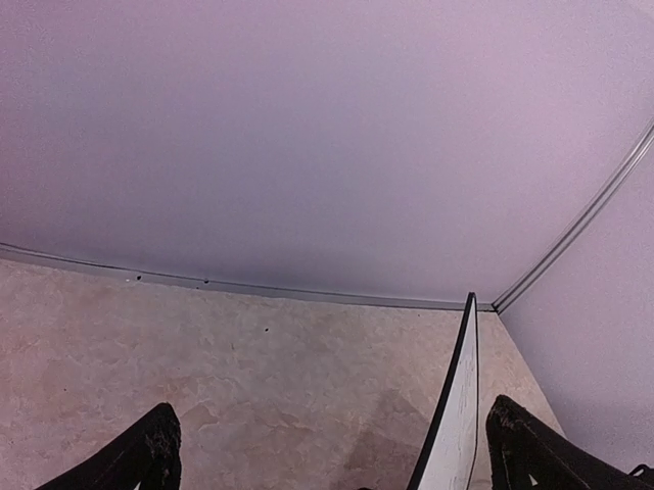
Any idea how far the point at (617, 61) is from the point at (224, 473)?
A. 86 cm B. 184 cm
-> A. 86 cm
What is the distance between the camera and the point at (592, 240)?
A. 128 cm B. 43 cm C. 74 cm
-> C. 74 cm
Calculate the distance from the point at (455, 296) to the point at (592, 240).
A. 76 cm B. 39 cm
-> B. 39 cm
